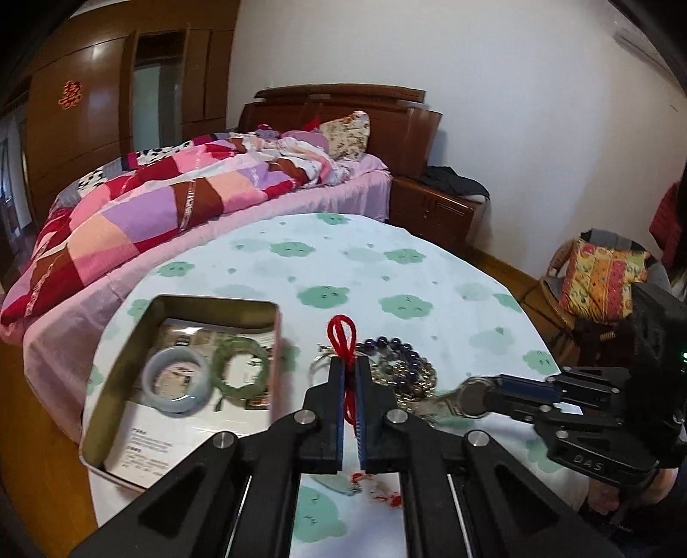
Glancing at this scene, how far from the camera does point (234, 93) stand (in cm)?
235.3

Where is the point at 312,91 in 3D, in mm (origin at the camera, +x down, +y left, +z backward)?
(-1690, 276, -1689)

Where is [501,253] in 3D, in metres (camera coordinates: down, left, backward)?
(-0.294, -1.079, -1.598)

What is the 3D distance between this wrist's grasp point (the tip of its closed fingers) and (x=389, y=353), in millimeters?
147

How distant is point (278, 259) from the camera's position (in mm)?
391

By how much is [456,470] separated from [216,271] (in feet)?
1.241

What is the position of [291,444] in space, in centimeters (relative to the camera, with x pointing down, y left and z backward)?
(4.3, 1.6, -6.6)

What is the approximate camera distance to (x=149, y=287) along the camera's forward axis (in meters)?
0.301

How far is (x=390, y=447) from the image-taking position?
0.070 meters

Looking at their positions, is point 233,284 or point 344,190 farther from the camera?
point 344,190

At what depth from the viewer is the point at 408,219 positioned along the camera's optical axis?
1.521 meters

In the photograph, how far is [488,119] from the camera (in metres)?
1.210

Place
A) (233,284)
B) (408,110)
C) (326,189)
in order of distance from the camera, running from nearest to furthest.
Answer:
(233,284), (326,189), (408,110)

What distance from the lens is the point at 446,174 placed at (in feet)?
4.839

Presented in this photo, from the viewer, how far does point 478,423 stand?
0.690ft

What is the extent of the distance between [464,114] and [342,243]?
157.4 cm

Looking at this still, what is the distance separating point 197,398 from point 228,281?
0.187 meters

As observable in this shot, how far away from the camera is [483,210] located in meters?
1.402

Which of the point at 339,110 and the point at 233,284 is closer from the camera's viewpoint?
the point at 233,284

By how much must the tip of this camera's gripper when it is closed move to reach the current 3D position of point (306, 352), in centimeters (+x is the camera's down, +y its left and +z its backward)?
(2.5, 4.1, -14.0)

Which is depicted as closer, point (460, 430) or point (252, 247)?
point (460, 430)

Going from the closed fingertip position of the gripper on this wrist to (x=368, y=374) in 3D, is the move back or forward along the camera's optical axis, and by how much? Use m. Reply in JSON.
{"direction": "back", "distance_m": 0.024}

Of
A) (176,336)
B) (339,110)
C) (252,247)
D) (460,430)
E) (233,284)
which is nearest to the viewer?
(460,430)

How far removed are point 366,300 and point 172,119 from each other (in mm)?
3527

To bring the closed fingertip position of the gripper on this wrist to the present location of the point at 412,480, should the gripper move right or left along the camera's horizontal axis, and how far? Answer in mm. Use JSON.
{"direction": "right", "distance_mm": 17}

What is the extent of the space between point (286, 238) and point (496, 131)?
161.0 cm

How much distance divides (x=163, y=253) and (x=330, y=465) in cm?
81.6
